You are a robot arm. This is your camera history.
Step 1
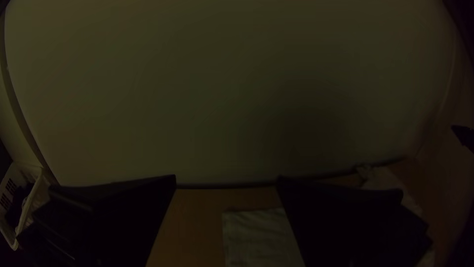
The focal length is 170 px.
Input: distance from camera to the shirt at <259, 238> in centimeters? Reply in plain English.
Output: The estimated depth of the shirt at <259, 238> from the camera is 28.9 cm.
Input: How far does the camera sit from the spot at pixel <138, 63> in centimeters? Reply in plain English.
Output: Seen from the camera, the spot at pixel <138, 63> lies at a depth of 21.5 cm.
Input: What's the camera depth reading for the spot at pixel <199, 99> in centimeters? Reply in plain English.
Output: The distance between the lens and the spot at pixel <199, 99> is 26.3 cm.
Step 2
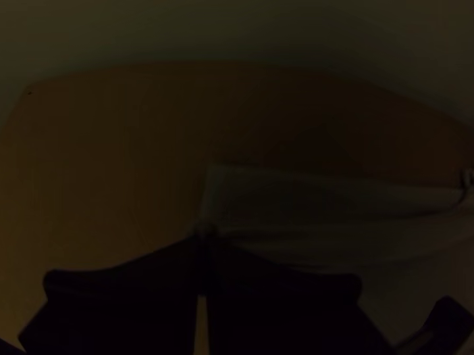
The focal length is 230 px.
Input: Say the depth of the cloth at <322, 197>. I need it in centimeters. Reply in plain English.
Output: The cloth at <322, 197> is at a depth of 17.9 cm.
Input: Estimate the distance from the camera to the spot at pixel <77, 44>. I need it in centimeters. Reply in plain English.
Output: Along the camera's viewing axis, the spot at pixel <77, 44> is 21.6 cm out.
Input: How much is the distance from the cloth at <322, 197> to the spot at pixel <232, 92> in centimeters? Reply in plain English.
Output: A string stretched from the cloth at <322, 197> to the spot at pixel <232, 92> would measure 15.5 cm.
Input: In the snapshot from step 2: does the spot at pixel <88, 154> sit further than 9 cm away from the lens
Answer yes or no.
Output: Yes.
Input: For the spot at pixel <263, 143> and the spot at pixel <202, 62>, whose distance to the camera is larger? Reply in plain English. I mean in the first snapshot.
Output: Comparing the spot at pixel <202, 62> and the spot at pixel <263, 143>, the more distant object is the spot at pixel <263, 143>.
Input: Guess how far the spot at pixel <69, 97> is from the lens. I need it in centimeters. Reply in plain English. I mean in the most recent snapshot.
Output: The distance from the camera to the spot at pixel <69, 97> comes out to 22.6 cm.
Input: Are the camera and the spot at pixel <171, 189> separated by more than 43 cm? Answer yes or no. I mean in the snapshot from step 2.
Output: No.
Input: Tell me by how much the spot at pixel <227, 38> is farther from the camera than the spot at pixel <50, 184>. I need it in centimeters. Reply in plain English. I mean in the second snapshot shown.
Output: Taking the spot at pixel <50, 184> as the reference, the spot at pixel <227, 38> is farther away by 9.8 cm.
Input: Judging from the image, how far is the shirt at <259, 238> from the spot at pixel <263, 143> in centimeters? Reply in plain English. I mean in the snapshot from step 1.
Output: From the shirt at <259, 238> to the spot at pixel <263, 143> it is 19.2 cm.
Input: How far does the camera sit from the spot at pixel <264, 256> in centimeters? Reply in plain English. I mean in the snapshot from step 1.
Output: The spot at pixel <264, 256> has a depth from the camera of 25.6 cm.
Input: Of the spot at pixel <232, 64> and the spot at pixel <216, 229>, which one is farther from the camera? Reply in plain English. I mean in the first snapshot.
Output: Looking at the spot at pixel <216, 229> and the spot at pixel <232, 64>, the one further back is the spot at pixel <216, 229>.
